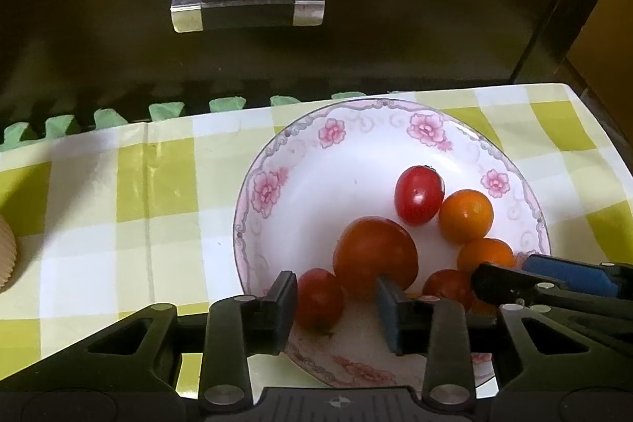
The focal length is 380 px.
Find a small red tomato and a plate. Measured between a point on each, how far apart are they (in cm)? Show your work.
Small red tomato: pixel (320, 298), depth ≈ 17.8 cm
Plate: pixel (259, 226), depth ≈ 20.4 cm
Offset across the image ≈ 4.7 cm
Depth offset = 20.4 − 17.8 = 2.6 cm
Distance = √(offset across the image² + depth offset²) = √(4.7² + 2.6²) = 5.4 cm
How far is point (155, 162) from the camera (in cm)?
23.7
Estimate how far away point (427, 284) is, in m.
0.20
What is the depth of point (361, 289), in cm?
18.6
